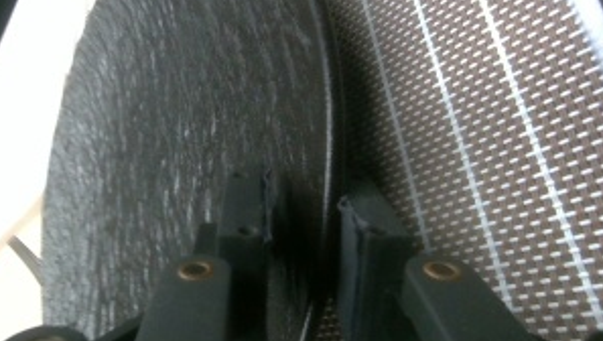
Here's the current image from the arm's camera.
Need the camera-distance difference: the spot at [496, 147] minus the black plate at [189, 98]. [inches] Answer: -2.6
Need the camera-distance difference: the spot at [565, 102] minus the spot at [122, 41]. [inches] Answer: -4.3
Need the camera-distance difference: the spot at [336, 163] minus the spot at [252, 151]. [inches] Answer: -1.1
